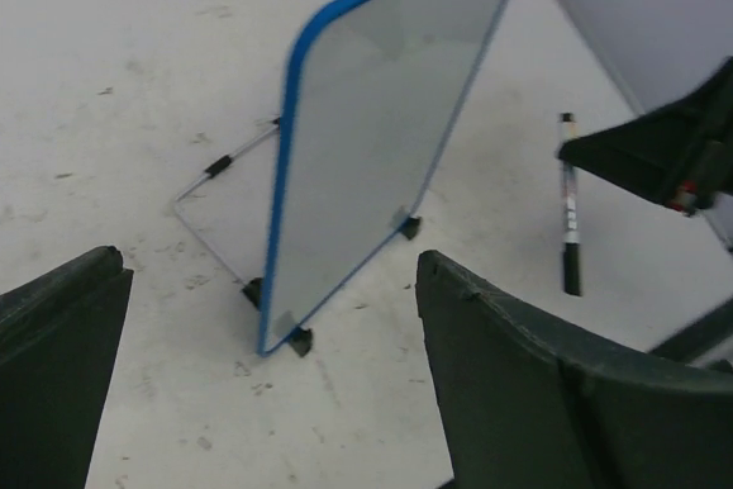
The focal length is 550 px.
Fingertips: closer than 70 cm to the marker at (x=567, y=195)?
yes

